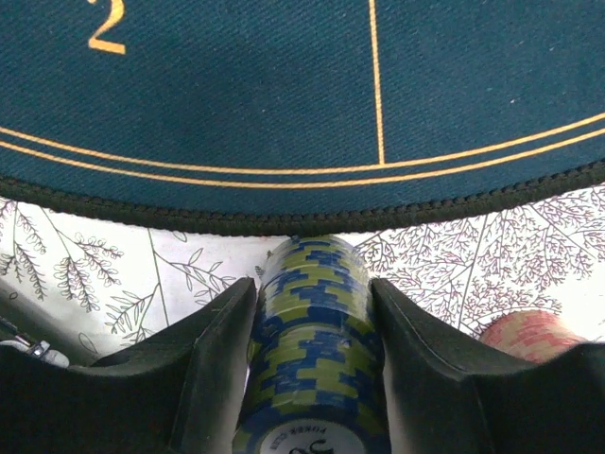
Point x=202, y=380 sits 78mm from the camera.
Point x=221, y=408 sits 93mm from the camera.
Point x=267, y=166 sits 132mm from the camera.
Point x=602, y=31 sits 109mm from the camera.
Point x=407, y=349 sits 91mm from the camera.
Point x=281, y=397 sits 90mm from the camera.
